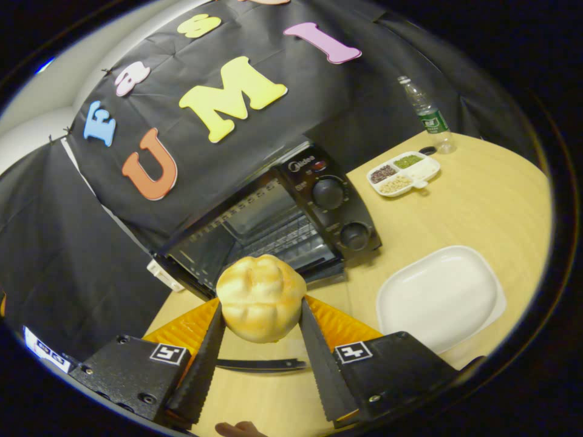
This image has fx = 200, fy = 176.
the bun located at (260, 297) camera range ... 118mm.
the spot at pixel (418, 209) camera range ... 320mm.
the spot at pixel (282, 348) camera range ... 230mm.
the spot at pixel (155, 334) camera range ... 67mm.
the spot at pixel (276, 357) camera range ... 217mm.
